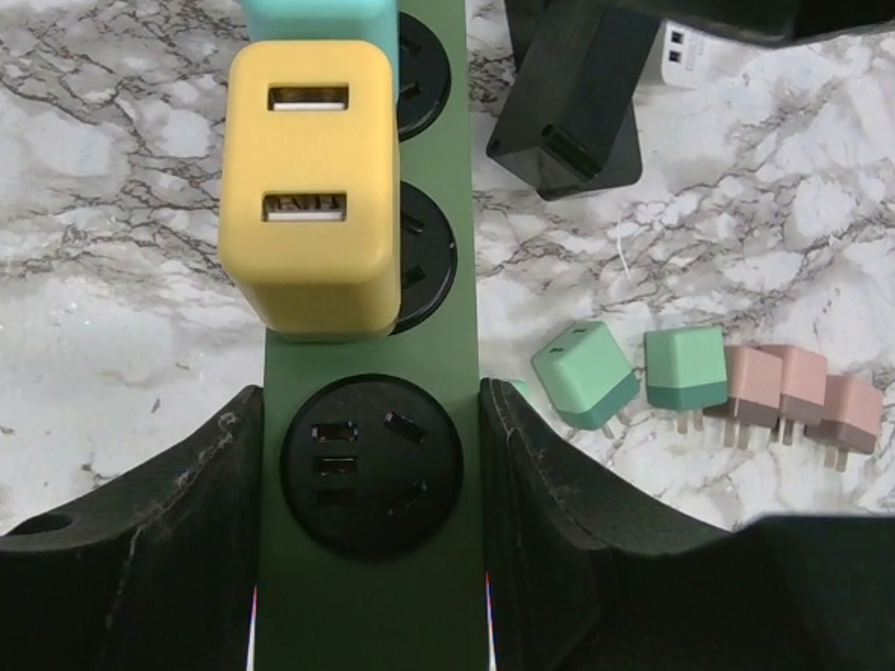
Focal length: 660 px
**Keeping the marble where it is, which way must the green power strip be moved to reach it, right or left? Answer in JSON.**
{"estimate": "left"}

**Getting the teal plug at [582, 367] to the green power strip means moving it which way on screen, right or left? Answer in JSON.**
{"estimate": "left"}

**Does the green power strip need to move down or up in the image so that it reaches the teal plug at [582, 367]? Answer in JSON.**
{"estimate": "up"}

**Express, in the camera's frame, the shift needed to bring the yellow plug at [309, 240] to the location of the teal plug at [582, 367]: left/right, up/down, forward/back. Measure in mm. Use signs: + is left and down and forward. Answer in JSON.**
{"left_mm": -102, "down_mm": 38, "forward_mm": 245}

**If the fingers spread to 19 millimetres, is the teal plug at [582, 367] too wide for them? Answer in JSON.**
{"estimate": true}

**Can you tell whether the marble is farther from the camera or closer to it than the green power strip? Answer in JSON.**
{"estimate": "farther"}

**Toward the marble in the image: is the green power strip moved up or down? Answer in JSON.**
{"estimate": "up"}

